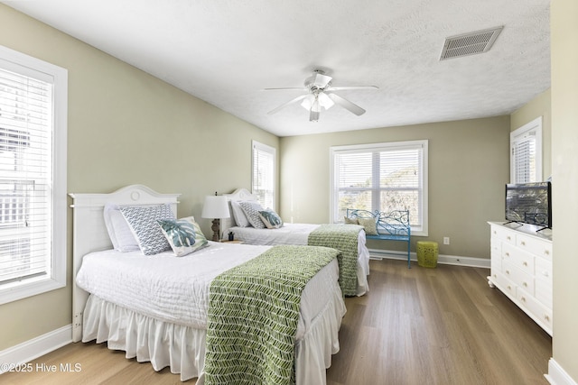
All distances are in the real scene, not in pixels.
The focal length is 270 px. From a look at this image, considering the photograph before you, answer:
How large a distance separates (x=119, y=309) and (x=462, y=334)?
9.29 feet

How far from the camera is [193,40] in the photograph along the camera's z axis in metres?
2.24

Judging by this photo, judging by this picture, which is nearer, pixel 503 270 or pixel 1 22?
pixel 1 22

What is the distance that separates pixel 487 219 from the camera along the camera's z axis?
4477 millimetres

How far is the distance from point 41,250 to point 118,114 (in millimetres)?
1332

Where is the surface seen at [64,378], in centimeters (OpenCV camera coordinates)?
(-149, 124, 179)

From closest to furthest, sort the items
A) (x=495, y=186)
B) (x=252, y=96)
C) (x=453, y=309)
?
(x=453, y=309) < (x=252, y=96) < (x=495, y=186)

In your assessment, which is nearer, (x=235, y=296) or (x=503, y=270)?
(x=235, y=296)

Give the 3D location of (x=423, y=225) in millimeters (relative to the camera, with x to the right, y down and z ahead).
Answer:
(2413, 601, 4844)

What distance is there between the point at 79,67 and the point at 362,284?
3585 mm

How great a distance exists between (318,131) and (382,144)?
1.26m

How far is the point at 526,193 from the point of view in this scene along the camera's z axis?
279 cm

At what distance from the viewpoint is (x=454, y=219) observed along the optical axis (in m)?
4.65

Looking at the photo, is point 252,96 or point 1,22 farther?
point 252,96

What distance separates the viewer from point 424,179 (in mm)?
4836

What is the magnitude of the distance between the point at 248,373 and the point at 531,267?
266cm

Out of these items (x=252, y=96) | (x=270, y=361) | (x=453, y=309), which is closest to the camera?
(x=270, y=361)

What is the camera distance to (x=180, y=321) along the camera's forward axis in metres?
1.72

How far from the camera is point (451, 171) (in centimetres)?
468

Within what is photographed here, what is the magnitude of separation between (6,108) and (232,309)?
2.12 meters

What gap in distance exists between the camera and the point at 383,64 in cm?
263

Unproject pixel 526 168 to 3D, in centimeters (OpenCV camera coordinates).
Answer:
(339, -35, 384)

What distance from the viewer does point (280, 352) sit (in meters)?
1.38
